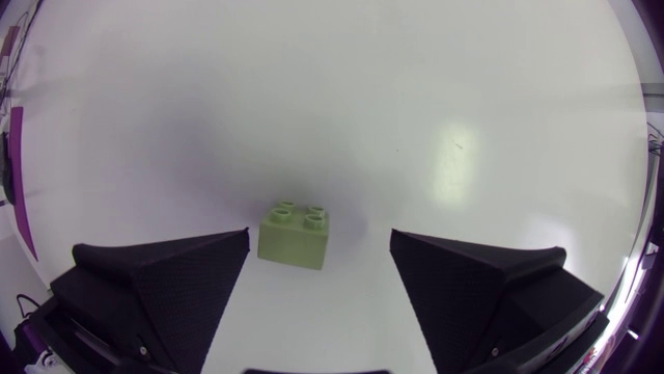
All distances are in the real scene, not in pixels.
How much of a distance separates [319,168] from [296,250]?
47 millimetres

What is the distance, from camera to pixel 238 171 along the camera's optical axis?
0.133 metres

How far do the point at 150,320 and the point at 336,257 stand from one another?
0.113 m

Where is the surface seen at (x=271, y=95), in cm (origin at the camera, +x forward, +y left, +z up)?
(12.6, 2.9, 4.5)

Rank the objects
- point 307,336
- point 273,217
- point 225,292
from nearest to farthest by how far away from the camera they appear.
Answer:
1. point 225,292
2. point 273,217
3. point 307,336

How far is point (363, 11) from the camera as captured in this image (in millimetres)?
116

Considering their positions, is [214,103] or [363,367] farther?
[363,367]

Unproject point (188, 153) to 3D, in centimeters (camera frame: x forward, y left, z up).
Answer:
(13.2, 8.5, 1.4)

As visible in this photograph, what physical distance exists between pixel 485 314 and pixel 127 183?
8.61 inches

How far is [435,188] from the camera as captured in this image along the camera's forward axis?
0.424 ft

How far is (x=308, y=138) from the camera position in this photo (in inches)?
5.05

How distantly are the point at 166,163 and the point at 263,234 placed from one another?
9.1 centimetres

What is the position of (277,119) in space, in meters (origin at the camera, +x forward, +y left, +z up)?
(0.128, 0.025, 0.031)

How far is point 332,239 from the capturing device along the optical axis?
0.136 m

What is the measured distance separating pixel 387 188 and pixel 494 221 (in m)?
0.087

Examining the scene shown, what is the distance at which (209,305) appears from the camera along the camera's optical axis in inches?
2.60

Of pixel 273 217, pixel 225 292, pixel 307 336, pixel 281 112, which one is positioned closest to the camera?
pixel 225 292

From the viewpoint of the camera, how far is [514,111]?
12.0cm

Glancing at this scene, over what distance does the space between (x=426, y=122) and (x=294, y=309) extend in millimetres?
148

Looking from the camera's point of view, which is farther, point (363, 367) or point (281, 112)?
point (363, 367)

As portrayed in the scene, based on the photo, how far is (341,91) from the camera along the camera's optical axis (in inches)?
4.88

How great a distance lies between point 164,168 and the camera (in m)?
0.135

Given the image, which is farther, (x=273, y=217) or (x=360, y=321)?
(x=360, y=321)
